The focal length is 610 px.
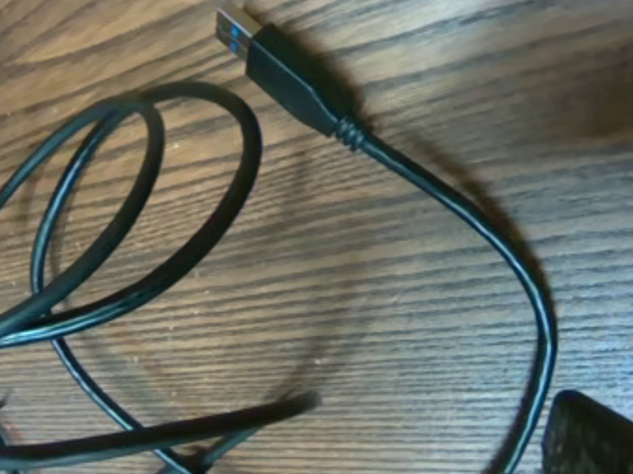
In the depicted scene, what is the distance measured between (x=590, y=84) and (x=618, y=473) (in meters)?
0.082

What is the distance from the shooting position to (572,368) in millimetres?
157

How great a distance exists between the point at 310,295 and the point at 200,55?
0.075 m

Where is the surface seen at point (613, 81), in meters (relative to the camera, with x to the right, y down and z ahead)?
(0.062, -0.033, 0.130)

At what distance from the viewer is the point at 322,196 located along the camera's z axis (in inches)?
6.47

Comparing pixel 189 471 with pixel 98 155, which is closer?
pixel 98 155

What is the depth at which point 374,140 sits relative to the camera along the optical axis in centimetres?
15.0

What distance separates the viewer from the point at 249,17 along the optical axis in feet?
0.501

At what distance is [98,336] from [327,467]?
9.3cm

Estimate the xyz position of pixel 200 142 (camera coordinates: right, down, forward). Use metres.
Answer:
(-0.034, -0.027, 0.172)

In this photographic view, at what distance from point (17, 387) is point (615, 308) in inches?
8.77

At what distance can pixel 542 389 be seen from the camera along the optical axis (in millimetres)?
160

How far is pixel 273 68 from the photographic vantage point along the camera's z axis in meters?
0.149

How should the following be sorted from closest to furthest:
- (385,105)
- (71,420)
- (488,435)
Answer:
(385,105), (488,435), (71,420)

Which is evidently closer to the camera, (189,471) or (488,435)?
(488,435)

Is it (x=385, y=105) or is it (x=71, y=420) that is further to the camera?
(x=71, y=420)

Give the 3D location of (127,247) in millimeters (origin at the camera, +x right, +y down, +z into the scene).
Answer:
(-63, 3, 197)

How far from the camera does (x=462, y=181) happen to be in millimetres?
149

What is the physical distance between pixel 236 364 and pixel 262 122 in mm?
81

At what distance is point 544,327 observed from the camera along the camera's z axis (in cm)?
15.3

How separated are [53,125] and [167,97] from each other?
47mm

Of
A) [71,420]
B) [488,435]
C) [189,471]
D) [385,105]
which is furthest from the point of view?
[71,420]

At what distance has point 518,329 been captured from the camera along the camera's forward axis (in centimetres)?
15.8
